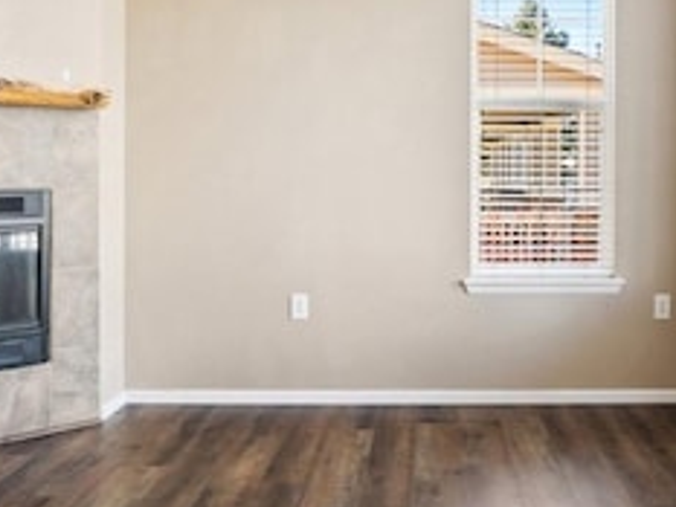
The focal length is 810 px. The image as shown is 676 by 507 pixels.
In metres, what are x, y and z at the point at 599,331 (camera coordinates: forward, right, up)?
(4.21, 1.41, -0.41)

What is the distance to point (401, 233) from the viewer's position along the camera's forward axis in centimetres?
431

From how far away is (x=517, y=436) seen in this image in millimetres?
3802

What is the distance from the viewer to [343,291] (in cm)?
438

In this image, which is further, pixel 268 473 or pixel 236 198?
pixel 236 198

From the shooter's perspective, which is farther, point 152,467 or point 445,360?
point 445,360

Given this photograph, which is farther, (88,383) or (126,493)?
(88,383)

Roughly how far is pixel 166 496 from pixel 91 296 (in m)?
1.28

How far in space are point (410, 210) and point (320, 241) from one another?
1.66ft

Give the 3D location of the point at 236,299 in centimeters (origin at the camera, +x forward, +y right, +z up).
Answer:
(446, -50, -22)

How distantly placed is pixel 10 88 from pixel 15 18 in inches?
14.5

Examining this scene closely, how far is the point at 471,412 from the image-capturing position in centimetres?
419

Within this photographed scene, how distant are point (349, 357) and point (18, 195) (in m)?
1.78

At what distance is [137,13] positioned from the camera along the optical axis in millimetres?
4360

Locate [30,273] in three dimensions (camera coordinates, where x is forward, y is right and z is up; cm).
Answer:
(411, -140, -7)

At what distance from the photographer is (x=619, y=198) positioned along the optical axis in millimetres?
4141

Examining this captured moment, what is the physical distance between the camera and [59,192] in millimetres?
4111

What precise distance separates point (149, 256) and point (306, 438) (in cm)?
133

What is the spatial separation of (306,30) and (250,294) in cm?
143

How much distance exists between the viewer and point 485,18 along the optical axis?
4.15 metres

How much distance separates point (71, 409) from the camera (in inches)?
166
